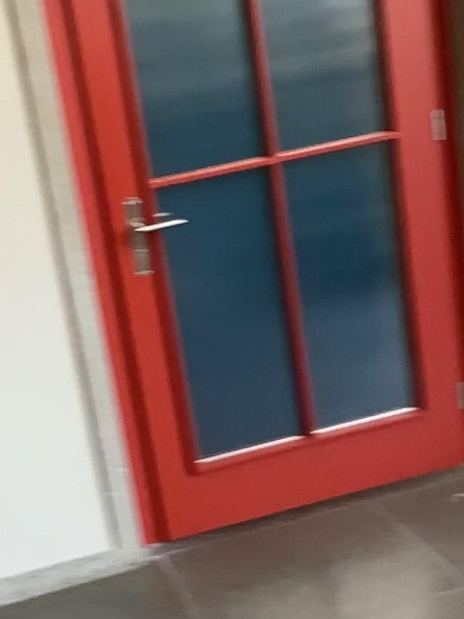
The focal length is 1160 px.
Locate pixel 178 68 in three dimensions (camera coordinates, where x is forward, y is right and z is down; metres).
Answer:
(3.34, -0.15, -0.69)

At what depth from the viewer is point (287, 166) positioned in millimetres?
3490

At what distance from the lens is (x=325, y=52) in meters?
3.59

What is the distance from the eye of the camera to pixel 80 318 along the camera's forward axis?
10.8ft

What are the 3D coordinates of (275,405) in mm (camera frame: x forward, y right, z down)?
(3612, 137, 299)

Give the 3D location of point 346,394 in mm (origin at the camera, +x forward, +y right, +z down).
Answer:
(3682, 361, 270)

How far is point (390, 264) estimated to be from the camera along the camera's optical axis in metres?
3.65

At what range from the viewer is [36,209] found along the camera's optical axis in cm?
318

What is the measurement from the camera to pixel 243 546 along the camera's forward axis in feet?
11.4

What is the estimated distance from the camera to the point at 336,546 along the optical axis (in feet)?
11.1

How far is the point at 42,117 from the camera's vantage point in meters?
3.15

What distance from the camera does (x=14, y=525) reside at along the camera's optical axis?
3.35m
